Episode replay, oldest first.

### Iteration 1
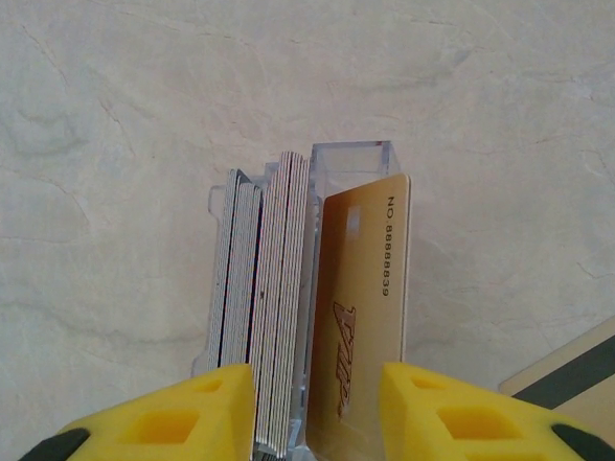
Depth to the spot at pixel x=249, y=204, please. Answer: 144 millimeters
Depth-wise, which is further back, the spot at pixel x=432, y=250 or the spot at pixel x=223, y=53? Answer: the spot at pixel x=223, y=53
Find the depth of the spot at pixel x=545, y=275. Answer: 185 millimeters

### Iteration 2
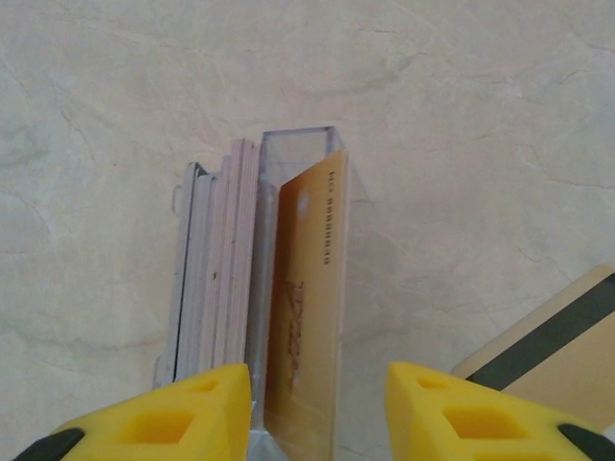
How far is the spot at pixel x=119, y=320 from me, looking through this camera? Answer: 244 millimeters
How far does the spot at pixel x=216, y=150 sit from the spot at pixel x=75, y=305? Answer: 130 millimeters
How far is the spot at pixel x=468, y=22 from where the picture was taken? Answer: 216 millimeters
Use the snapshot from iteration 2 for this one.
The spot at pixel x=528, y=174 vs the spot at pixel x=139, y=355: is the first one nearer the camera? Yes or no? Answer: yes
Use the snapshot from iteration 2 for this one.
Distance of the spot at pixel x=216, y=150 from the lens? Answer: 243 millimeters
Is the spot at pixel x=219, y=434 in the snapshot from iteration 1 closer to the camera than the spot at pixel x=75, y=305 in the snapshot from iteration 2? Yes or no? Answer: yes
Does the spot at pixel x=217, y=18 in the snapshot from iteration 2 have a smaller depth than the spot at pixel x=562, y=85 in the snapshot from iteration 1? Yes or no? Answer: no
